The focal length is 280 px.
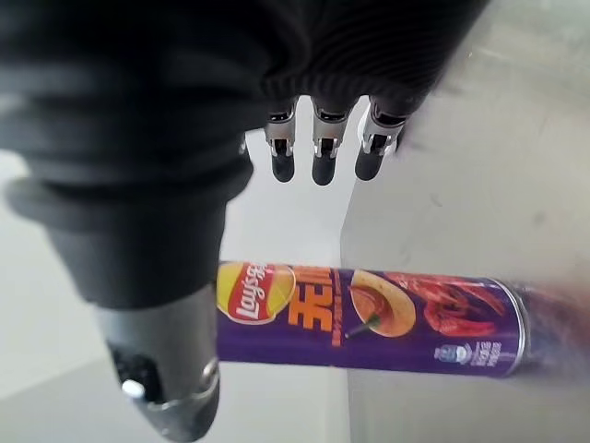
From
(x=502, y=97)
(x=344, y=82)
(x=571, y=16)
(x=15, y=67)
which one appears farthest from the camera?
(x=502, y=97)

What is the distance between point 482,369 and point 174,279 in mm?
197

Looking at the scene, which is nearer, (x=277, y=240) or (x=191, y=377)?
(x=191, y=377)

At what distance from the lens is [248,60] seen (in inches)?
2.03

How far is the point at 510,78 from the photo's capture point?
219mm

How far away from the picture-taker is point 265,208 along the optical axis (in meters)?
0.703

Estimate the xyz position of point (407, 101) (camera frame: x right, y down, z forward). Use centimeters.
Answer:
(3.9, -4.3, 9.2)

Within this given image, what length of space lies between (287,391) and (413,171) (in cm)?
46.5

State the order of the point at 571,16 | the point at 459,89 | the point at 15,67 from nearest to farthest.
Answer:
the point at 15,67 < the point at 571,16 < the point at 459,89

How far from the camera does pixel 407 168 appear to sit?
39.6 cm

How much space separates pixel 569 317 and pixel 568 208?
0.215 ft

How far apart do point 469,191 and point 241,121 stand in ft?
0.874

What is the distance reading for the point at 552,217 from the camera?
0.583 ft

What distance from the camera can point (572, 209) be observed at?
0.165 m

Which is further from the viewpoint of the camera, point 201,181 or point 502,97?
point 502,97

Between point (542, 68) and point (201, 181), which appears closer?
point (201, 181)

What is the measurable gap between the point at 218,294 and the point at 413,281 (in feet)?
0.396

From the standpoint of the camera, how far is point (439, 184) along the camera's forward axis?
0.308 metres

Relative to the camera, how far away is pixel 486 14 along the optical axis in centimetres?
24.7

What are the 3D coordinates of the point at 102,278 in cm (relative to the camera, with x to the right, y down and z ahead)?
(-3.9, 1.0, 5.9)

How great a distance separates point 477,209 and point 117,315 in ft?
0.911

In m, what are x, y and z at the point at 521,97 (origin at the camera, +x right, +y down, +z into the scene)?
(0.175, -0.101, 0.208)

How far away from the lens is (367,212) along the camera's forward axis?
1.841 feet
